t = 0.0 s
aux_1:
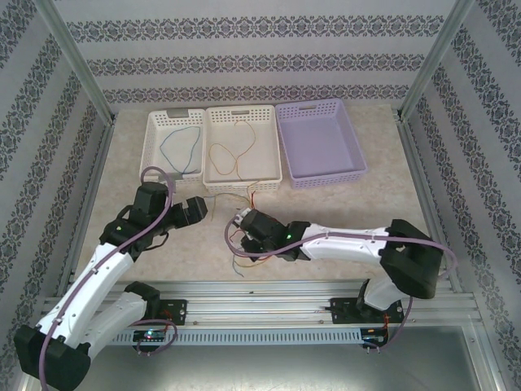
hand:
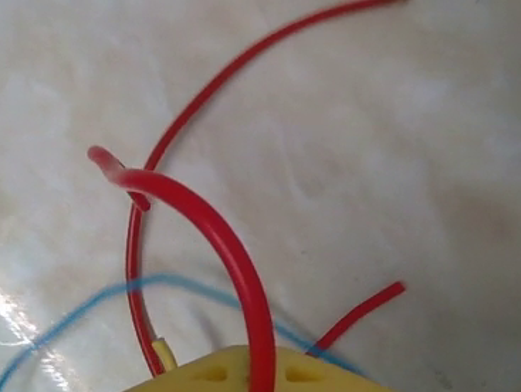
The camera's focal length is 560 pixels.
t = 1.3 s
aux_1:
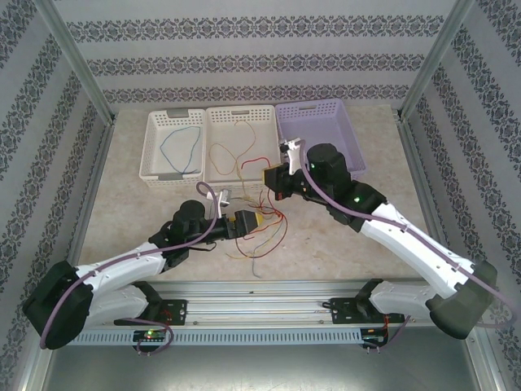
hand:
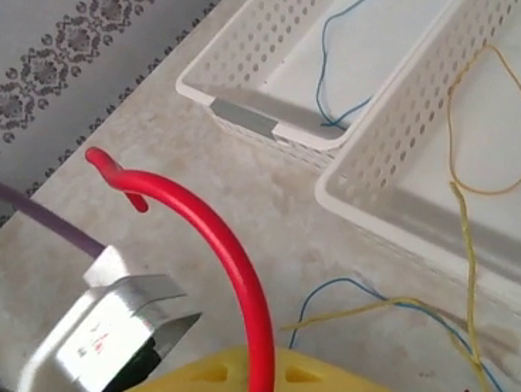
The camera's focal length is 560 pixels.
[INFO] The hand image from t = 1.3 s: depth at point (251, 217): 512 millimetres.
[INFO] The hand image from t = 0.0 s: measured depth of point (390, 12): 168 millimetres.
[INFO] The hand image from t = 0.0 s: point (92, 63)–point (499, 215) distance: 129 millimetres.
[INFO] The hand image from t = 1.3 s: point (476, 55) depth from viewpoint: 478 millimetres.
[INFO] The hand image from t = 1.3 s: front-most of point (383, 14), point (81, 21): Point (383, 14).
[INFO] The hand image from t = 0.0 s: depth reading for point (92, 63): 171 millimetres.
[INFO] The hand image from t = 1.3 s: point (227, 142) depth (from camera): 582 millimetres.
